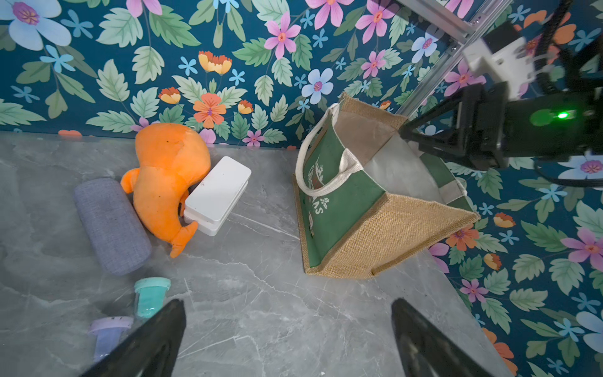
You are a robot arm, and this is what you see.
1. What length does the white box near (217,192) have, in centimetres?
13.8 centimetres
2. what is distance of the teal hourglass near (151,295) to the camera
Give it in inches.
11.2 inches
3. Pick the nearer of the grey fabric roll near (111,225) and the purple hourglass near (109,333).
the purple hourglass
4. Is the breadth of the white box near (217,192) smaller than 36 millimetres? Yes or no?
no
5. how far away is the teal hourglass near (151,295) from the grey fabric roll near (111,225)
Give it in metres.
0.111 metres
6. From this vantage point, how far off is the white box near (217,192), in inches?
15.0 inches
